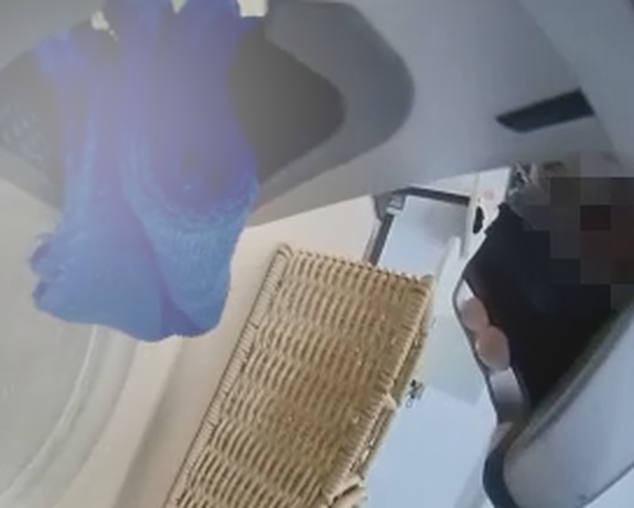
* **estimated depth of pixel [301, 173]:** 86 millimetres.
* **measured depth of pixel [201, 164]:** 84 millimetres.
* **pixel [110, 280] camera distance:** 87 millimetres.
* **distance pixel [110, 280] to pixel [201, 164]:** 40 millimetres.
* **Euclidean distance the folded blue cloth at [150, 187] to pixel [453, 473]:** 3164 millimetres.
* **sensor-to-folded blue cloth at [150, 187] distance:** 74 millimetres.
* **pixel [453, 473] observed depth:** 2534 millimetres.
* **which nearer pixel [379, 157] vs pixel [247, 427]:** Pixel [379, 157].
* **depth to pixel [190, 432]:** 185 millimetres.
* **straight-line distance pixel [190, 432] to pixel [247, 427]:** 37 millimetres.
